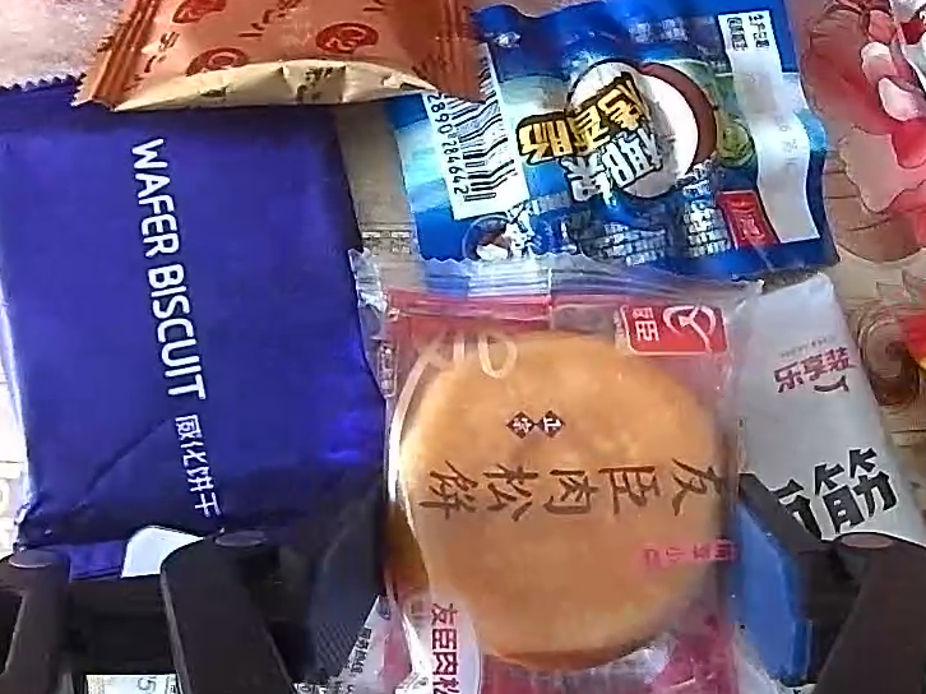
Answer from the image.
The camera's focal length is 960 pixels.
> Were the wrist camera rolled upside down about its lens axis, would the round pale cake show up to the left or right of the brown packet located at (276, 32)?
Left
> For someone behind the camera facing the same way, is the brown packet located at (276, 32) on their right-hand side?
No
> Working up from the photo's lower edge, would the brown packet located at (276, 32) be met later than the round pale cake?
Yes
